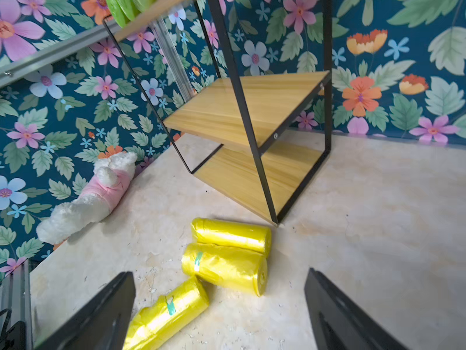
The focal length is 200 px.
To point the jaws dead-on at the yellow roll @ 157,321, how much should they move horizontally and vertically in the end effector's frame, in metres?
left 0.082 m; down 0.214 m
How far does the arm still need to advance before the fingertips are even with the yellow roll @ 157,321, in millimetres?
95 mm
